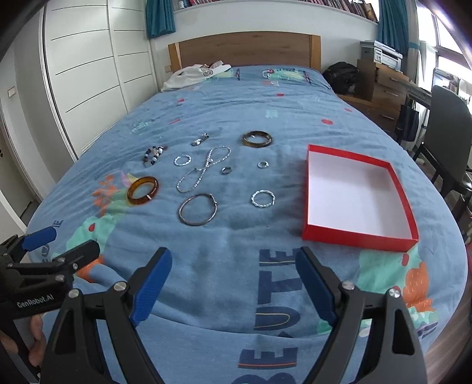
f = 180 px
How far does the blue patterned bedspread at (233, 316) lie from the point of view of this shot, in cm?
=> Roughly 18.6 centimeters.
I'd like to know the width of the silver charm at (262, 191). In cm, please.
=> I'd say 4.0 centimeters.
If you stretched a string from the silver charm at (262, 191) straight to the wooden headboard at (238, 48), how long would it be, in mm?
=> Around 1779 millimeters, point to point.
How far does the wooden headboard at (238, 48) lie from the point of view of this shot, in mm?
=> The camera is 1325 millimeters from the wooden headboard at (238, 48).
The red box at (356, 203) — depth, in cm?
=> About 27.4 centimeters from the camera.
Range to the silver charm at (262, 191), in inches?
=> I'd estimate 12.2 inches.
